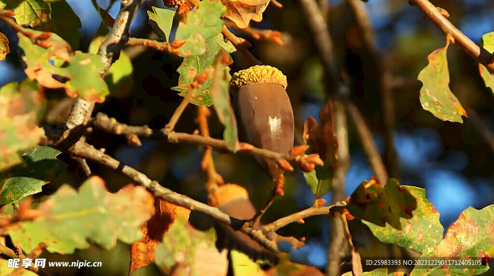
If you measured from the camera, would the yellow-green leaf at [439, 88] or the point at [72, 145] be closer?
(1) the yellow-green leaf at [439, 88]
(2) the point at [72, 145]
(2) the point at [72, 145]
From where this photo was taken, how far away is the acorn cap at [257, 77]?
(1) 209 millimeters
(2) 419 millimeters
(1) 209 millimeters
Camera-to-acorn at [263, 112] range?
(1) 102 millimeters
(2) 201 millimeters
(2) 201 millimeters
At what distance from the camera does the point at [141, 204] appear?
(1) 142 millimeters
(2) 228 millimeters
(1) 142 millimeters
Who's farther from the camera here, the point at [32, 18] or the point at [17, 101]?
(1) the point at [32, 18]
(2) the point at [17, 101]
(1) the point at [32, 18]
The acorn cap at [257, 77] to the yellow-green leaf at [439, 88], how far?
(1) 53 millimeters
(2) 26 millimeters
(1) 53 millimeters
